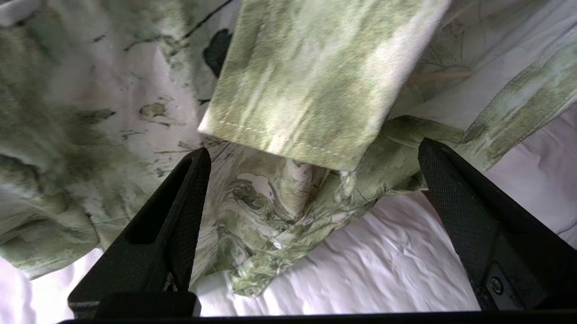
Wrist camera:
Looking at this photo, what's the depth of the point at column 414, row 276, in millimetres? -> 706 millimetres.
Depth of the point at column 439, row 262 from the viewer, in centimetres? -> Depth: 74 centimetres.
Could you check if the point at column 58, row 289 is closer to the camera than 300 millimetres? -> no
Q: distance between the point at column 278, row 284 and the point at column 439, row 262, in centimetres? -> Roughly 43 centimetres in a straight line.
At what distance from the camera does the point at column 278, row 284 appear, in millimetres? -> Somewhere near 627 millimetres.
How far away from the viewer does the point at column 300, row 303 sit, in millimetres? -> Roughly 618 millimetres from the viewpoint.
